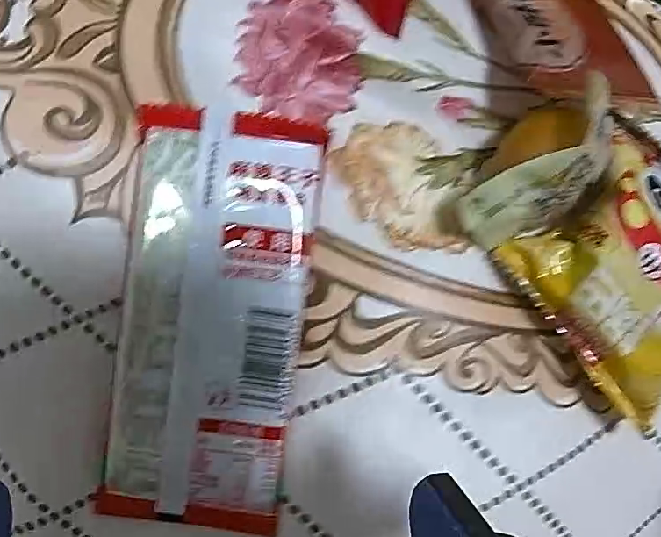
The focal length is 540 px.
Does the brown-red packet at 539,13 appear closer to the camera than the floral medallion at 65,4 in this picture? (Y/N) N
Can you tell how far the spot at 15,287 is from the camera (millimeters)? The camera is 145 mm from the spot at 15,287.
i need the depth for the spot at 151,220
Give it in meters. Looks like 0.156 m.
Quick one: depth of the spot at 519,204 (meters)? About 0.167 m from the camera.
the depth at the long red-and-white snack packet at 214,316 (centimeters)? Roughly 15.9 cm.
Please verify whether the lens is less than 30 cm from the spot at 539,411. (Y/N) Y
